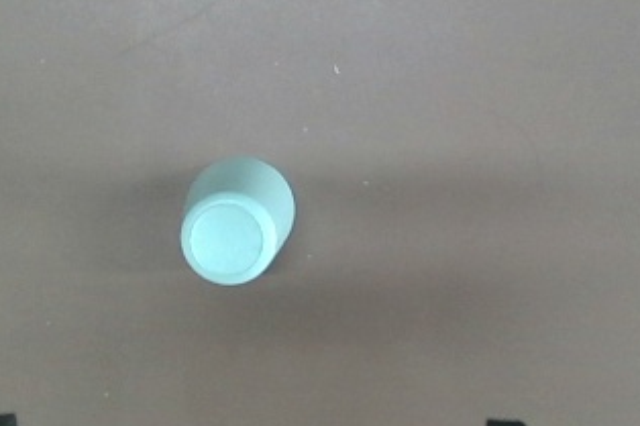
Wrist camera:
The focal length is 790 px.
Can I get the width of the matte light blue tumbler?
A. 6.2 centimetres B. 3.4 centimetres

A

